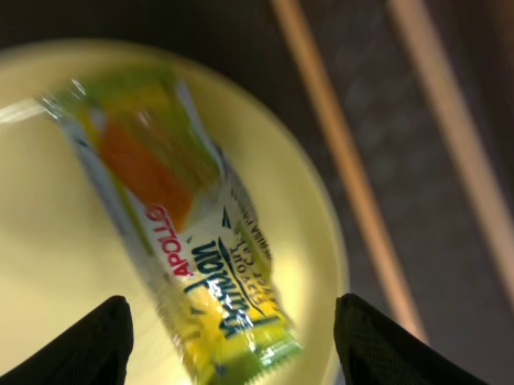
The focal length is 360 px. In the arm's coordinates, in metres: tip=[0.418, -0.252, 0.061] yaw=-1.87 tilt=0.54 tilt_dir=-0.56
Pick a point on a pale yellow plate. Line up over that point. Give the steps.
Pale yellow plate: pixel (0, 257)
Going straight down, the gripper lands at: (206, 275)
Gap right in the picture ≈ -0.081 m
Gap up in the picture ≈ 0.008 m
Picture right, in the arm's axes = (cos(yaw), sin(yaw)) = (cos(-1.87), sin(-1.87)) = (-0.295, -0.956)
Picture up, in the arm's axes = (-sin(yaw), cos(yaw)) = (0.956, -0.295)
Move = gap right * picture right + gap up * picture up = -0.081 * (-0.295, -0.956) + 0.008 * (0.956, -0.295) = (0.032, 0.075) m
New position = tip + move = (0.418, -0.252) + (0.032, 0.075) = (0.450, -0.177) m
Distance to move = sqrt(0.032^2 + 0.075^2) = 0.082 m
Lined up before the move (within 0.02 m)? 0.082 >= 0.02, so no
